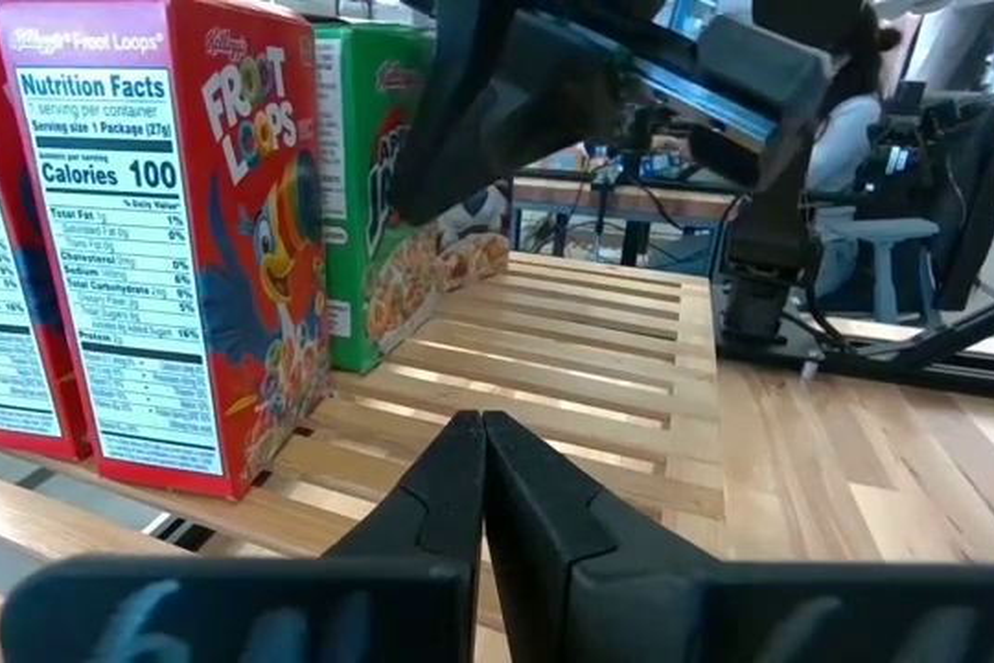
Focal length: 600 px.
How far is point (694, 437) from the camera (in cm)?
19.4
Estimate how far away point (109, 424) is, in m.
0.155
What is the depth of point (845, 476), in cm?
45.5
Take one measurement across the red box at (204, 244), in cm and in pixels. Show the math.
Physical span: about 7.4 cm
Edge pixels: (52, 252), (320, 238)
Span in pixels = sqrt((320 - 52)^2 + (252 - 238)^2) = 268 px
